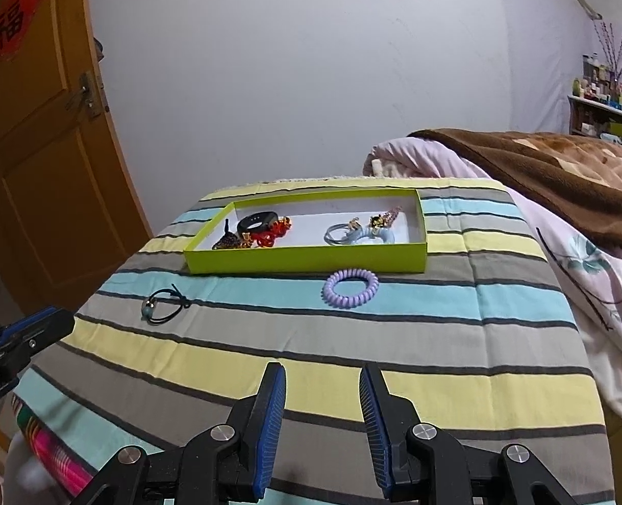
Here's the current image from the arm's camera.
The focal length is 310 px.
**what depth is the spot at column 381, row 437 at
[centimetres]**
7.3

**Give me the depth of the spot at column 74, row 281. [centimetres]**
114.3

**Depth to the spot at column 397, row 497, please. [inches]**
2.3

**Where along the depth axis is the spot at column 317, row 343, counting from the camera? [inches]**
9.6

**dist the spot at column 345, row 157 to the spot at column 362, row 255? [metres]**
1.256

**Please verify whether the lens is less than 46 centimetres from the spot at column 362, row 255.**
Yes.

